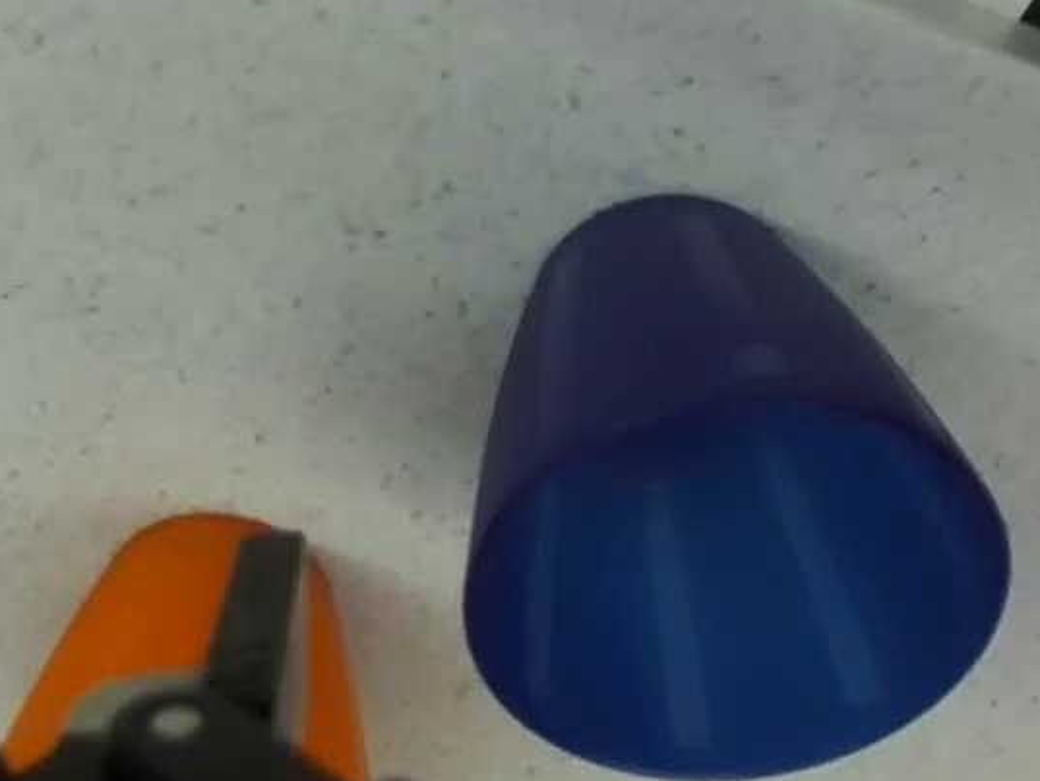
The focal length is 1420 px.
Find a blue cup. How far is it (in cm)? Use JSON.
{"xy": [734, 572], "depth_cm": 22.9}
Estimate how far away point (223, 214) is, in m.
0.253
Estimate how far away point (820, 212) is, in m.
0.252
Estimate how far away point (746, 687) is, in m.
0.225
